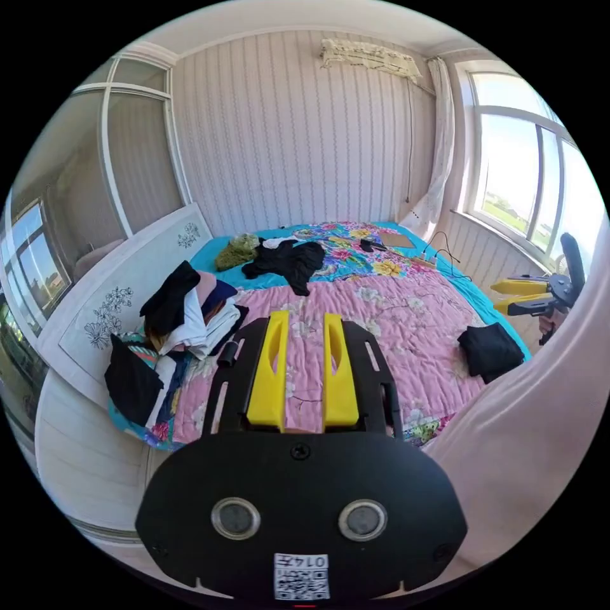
Point (414, 269) appears at a camera distance of 115.6 centimetres.
Looking at point (306, 285) and point (263, 222), the one further back is point (263, 222).
From where the picture was taken, point (299, 287) is about 103.3 centimetres away.
The camera's distance to point (311, 168) comes out to 153.3 centimetres.
The camera sees point (253, 308) at a depth of 93.4 centimetres.
Point (314, 361) sits 70.1 centimetres from the camera.
In the real scene, point (311, 168) and point (253, 308) are separated by 163.7 centimetres, point to point.
